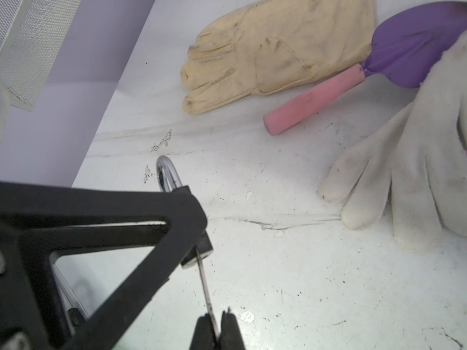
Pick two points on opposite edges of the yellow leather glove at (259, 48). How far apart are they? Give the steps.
Physical size ≈ 24.4 cm
Edges: (181, 70), (374, 17)
Size in the image = √((374 − 181)² + (70 − 17)²) = 200 px
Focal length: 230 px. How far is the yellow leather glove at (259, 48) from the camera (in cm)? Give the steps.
Depth = focal length × physical size ÷ size in the image = 230 × 24.4 ÷ 200 = 28.1 cm
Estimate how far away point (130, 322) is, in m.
0.065
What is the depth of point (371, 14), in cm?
24.1
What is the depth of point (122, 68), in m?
0.477
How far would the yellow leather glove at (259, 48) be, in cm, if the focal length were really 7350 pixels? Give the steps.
Depth = focal length × physical size ÷ size in the image = 7350 × 24.4 ÷ 200 = 896.7 cm
